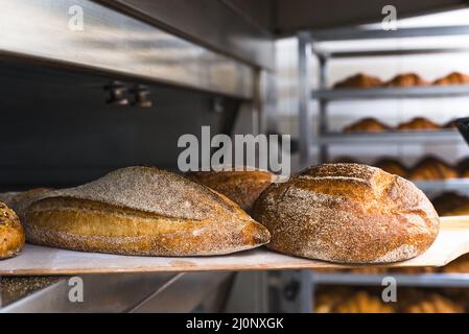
- Please tell me the depth of the scored bread crust at (142, 217) as seen from the camera. Measure in cm. Reply in plain English.
- Along the camera's viewing axis, the scored bread crust at (142, 217) is 113.5 cm out.
- If I drew a straight line from pixel (17, 198) to the scored bread crust at (142, 217), how long would it be? Measure in cm. Reply in plain English.
- The vector from pixel (17, 198) to the scored bread crust at (142, 217) has a length of 21.7 cm.
- More than 63 cm between the camera and pixel (147, 217)?
- Yes.
- What's the z-distance of the round sourdough loaf at (347, 216) from the camera? Measure in cm. Reply in plain English.
- The round sourdough loaf at (347, 216) lies at roughly 112.3 cm from the camera.
